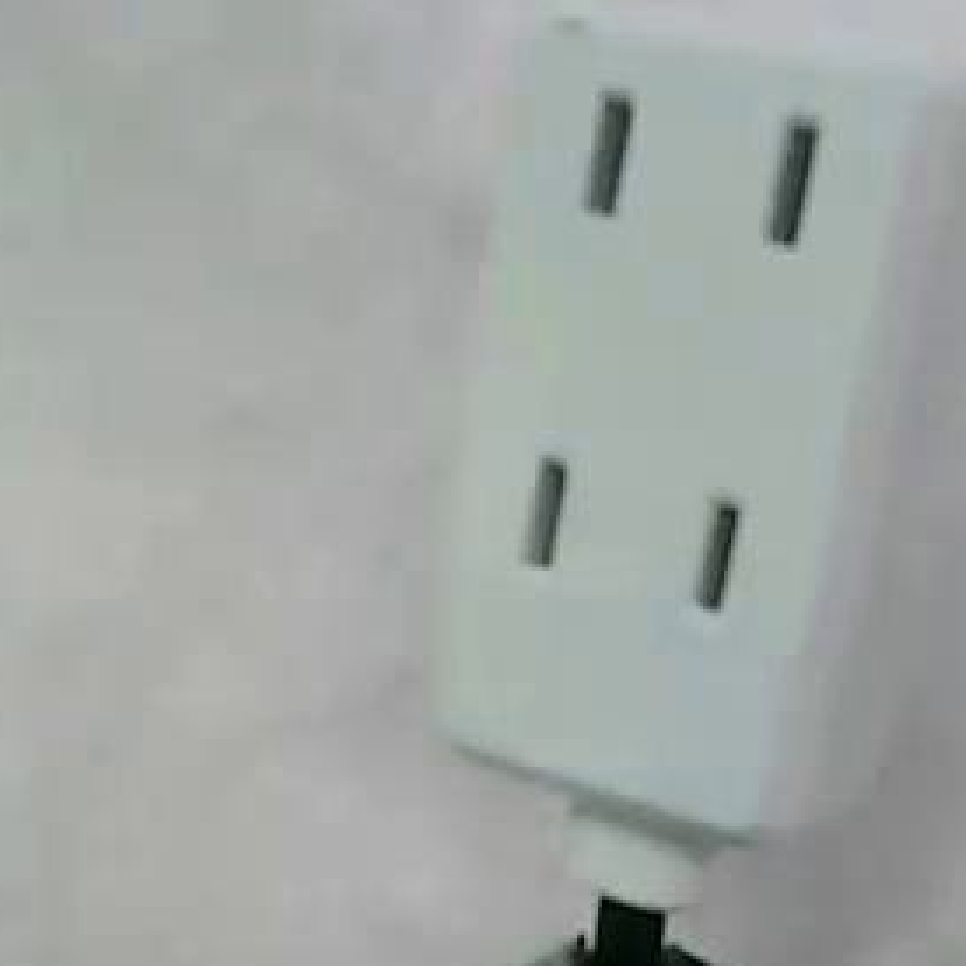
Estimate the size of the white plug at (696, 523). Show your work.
True size: about 7.2 cm
Edge pixels: (624, 898), (787, 53)
Apparent size = sqrt((787 - 624)^2 + (898 - 53)^2) = 861 px
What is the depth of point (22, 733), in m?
0.147
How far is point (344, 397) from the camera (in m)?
0.134
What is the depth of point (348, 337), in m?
0.132
